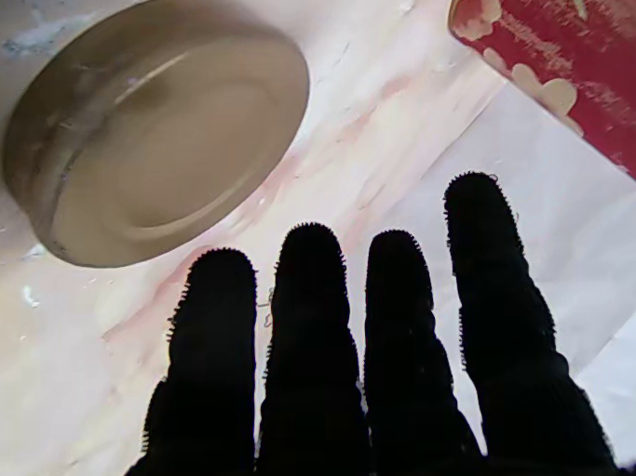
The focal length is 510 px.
[request] Could you check if the spot at pixel (375, 160) is closer to the camera than 90 cm?
[1] No
[2] Yes
[reply] 2
[request] From the camera, how far is the spot at pixel (9, 143)?
[1] 6.4 cm
[2] 28.1 cm
[3] 13.4 cm
[reply] 3
[request] How far do you reckon the spot at pixel (622, 337) is from the spot at pixel (9, 143)?
[1] 16.4 cm
[2] 27.3 cm
[3] 45.3 cm
[4] 9.9 cm
[reply] 3
[request] What depth does the camera see the spot at pixel (566, 92) at?
[1] 10.2 cm
[2] 15.6 cm
[3] 23.8 cm
[4] 36.3 cm
[reply] 3
[request] What's the as-the-crow-flies distance from the spot at pixel (166, 50) to the spot at pixel (74, 320)?
[1] 20.6 cm
[2] 9.4 cm
[3] 13.9 cm
[reply] 3
[request] Estimate the distance from the camera to the spot at pixel (166, 50).
[1] 12.5 cm
[2] 21.0 cm
[3] 35.4 cm
[4] 59.6 cm
[reply] 1
[request] Looking at this photo, what's the depth of the spot at pixel (74, 320)?
[1] 84.2 cm
[2] 163.4 cm
[3] 22.3 cm
[4] 43.3 cm
[reply] 3
